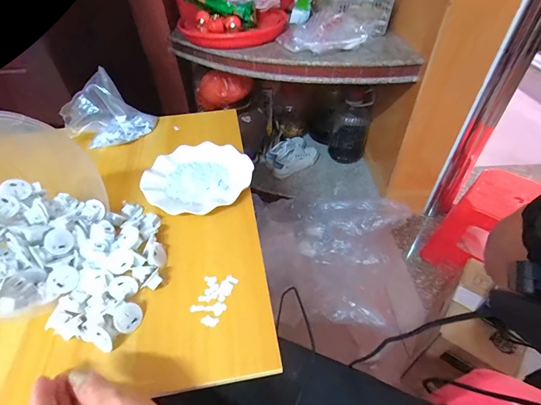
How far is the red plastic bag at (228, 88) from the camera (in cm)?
112.0
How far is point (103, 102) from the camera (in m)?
0.58
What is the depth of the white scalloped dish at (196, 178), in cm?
53.8
